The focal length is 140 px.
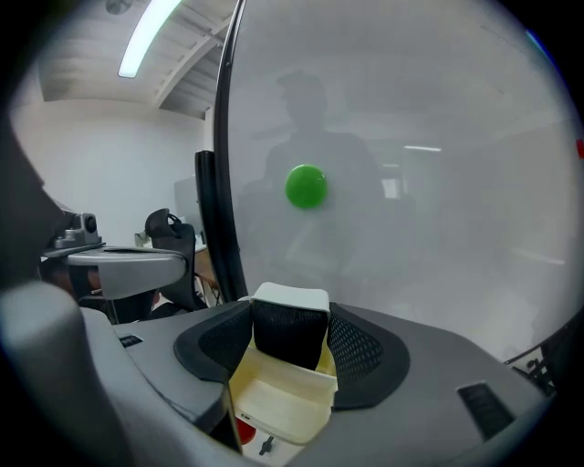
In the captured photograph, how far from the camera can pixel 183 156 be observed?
1909 millimetres

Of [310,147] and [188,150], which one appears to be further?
[188,150]

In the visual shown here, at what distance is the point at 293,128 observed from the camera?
0.091 m

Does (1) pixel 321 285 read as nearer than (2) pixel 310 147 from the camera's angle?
No

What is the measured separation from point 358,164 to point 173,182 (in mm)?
2774

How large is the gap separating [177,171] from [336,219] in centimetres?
283.7

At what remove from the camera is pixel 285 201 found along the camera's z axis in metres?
0.108

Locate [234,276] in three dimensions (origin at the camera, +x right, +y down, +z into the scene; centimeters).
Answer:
(-6.4, 5.0, 14.9)

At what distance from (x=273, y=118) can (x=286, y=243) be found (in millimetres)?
107

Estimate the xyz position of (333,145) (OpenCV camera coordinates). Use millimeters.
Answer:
(29, -61, 84)

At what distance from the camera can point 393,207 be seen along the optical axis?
78 millimetres

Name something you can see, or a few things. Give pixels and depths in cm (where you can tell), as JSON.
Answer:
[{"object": "eraser", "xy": [290, 327], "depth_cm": 7.6}, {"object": "cream whiteboard box", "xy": [274, 406]}]

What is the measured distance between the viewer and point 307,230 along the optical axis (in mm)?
106

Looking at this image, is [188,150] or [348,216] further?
[188,150]

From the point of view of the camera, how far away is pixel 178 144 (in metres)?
1.771

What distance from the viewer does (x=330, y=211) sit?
95mm

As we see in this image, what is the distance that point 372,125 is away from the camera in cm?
7.1

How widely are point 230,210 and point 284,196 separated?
60 millimetres
